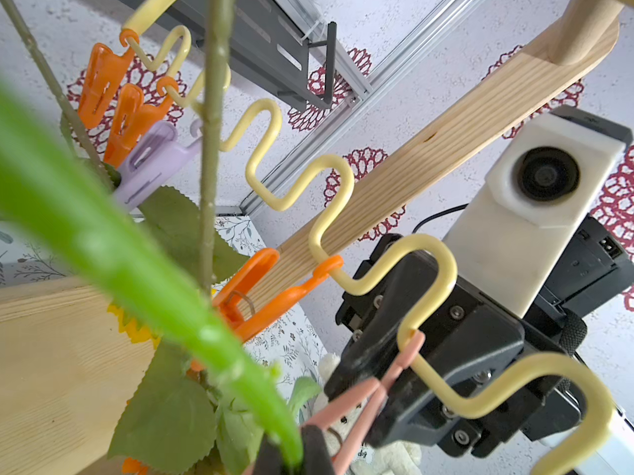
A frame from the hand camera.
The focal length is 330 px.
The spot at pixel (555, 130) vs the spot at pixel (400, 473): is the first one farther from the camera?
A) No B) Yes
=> A)
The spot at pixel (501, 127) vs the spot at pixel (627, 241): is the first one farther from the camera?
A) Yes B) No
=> B)
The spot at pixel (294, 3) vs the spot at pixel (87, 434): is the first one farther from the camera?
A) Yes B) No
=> A)
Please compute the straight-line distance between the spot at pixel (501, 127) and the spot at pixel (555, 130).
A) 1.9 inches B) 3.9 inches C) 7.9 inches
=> C)
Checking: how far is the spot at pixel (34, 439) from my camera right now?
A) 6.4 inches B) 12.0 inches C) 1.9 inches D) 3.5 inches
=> B)
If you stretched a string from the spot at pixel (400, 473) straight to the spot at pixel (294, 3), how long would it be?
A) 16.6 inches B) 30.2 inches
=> B)
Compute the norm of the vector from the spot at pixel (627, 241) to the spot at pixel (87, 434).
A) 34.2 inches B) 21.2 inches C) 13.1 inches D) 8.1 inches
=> A)
